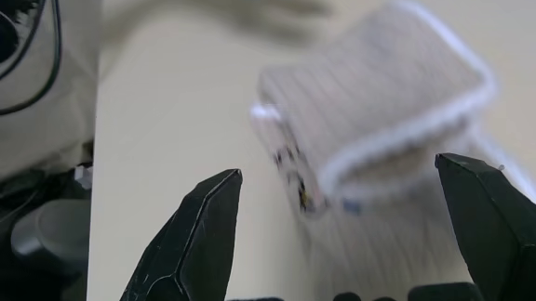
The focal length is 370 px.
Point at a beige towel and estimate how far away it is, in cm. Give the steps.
Position in the image: (355, 122)
Endpoints: (289, 195), (476, 122)
Apparent size = √((476 - 289)² + (195 - 122)²) = 201 px
Actual size ≈ 13.3 cm
Distance from the camera = focal length × actual size / apparent size = 370 × 13.3 / 201 = 24.5 cm
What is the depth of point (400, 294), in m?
0.184
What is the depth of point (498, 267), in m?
0.085
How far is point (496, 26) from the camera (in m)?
0.303
